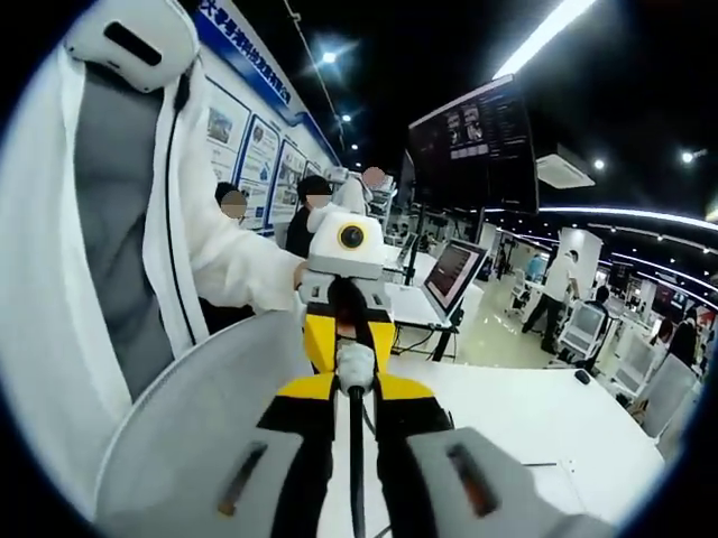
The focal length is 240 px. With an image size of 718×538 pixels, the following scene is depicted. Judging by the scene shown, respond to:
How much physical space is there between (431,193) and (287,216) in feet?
9.254

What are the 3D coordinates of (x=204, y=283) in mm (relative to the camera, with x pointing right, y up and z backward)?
(-231, -20, -303)

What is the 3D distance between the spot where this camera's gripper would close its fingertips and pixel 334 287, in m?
0.117

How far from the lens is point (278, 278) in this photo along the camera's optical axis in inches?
12.43

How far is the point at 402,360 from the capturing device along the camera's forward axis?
68.3cm

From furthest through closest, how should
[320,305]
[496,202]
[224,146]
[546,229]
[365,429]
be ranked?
1. [546,229]
2. [224,146]
3. [496,202]
4. [365,429]
5. [320,305]

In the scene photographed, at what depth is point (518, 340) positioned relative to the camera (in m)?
2.858

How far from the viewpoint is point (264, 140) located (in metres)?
2.115

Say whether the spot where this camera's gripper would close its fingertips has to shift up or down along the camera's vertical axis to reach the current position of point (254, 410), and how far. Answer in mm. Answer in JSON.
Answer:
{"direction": "down", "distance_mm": 131}

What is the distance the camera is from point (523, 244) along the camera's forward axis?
510.4cm

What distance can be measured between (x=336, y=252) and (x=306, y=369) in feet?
0.920

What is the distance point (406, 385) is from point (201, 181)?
0.349 m

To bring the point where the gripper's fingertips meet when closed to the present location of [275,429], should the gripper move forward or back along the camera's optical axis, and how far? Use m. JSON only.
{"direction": "back", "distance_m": 0.065}

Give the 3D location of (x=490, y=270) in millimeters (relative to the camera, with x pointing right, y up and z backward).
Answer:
(3457, -19, -5487)

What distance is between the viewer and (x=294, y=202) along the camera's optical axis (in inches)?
135.57

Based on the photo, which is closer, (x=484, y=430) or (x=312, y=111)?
(x=484, y=430)

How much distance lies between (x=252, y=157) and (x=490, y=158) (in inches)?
87.46

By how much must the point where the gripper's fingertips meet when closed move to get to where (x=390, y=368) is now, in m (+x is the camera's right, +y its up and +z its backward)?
(0.090, -0.219, -0.506)

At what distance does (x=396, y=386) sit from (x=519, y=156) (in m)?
0.595

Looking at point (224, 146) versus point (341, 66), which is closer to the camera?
point (224, 146)

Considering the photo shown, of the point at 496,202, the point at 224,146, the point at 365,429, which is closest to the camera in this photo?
the point at 365,429

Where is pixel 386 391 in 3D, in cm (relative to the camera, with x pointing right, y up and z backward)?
(1.2, -5.1, -9.0)

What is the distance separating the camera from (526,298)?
144.21 inches

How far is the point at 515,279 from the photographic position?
4200mm

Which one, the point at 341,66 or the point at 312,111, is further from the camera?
the point at 312,111

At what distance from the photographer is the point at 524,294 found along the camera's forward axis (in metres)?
3.752

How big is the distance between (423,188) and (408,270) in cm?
79.9
